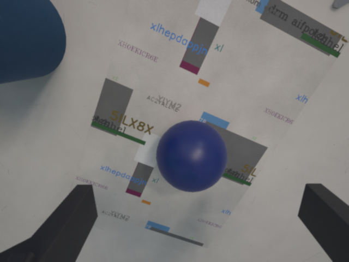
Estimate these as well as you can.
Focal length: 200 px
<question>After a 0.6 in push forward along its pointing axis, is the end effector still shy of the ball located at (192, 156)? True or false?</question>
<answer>true</answer>
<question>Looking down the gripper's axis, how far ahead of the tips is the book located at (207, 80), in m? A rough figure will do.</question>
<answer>approx. 0.09 m</answer>
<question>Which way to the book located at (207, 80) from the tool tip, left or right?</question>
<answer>right</answer>
